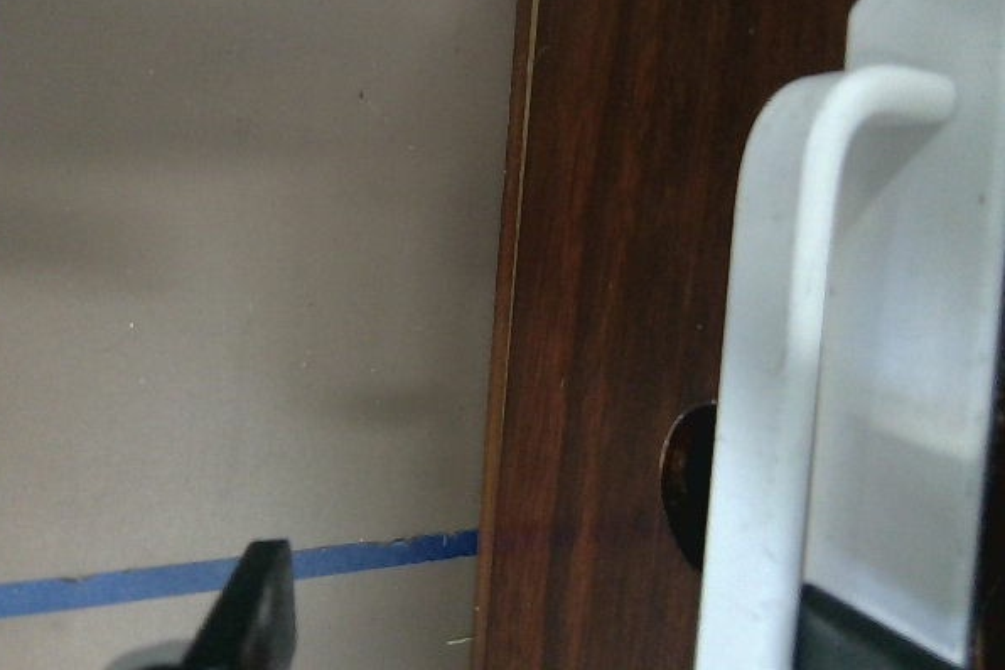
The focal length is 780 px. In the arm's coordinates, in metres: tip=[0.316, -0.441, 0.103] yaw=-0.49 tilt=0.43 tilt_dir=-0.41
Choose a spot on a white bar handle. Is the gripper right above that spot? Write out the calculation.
White bar handle: at (788, 367)
Going straight down, the gripper lands at: (370, 426)
Error right in the image ~ 0.013 m
Error up in the image ~ 0.046 m
Image right, in the arm's axes = (cos(yaw), sin(yaw)) = (cos(-0.49), sin(-0.49)) = (0.882, -0.471)
Image up, in the arm's axes = (-sin(yaw), cos(yaw)) = (0.471, 0.882)
Move = error right * image right + error up * image up = 0.013 * (0.882, -0.471) + 0.046 * (0.471, 0.882) = (0.033, 0.034) m
Goal = tip + move = (0.316, -0.441) + (0.033, 0.034) = (0.349, -0.407) m
Length of the move = sqrt(0.033**2 + 0.034**2) = 0.047 m
Lined up (within 0.02 m)? 0.047 >= 0.02, so no
